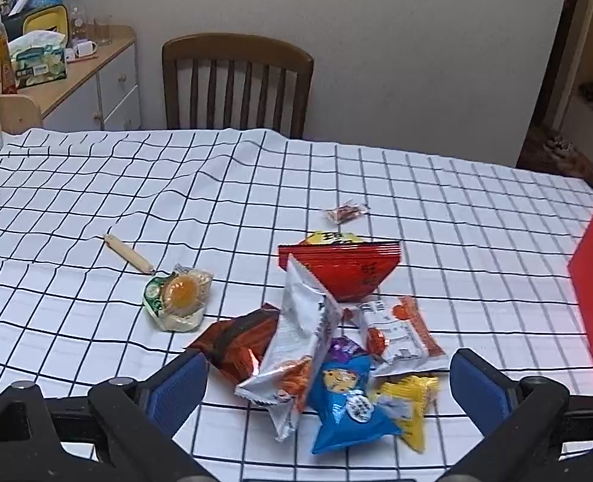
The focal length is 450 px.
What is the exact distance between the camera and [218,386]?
342 mm

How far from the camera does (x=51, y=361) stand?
1.111 ft

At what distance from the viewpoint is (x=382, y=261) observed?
378 millimetres

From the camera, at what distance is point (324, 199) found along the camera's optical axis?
22.37 inches

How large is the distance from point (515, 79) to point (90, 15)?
4.300ft

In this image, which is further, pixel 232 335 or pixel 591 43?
pixel 591 43

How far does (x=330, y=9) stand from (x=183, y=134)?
2.303ft

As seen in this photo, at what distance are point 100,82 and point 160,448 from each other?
1.064 meters

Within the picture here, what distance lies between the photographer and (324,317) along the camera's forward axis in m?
0.307

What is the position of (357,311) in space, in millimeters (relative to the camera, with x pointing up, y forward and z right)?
(-62, 387, 53)

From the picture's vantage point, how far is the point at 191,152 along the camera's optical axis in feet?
2.079

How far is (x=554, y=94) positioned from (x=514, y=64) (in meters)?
1.968

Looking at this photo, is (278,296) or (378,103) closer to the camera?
(278,296)

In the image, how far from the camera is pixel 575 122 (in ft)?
8.378

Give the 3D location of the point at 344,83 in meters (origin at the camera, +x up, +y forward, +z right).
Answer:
(0.463, 1.258, 0.137)

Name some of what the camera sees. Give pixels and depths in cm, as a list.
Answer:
- checked table (484, 221): 56.0 cm
- blue packet (349, 406): 29.3 cm

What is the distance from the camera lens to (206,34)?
3.706ft

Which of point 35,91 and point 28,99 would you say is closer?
point 28,99
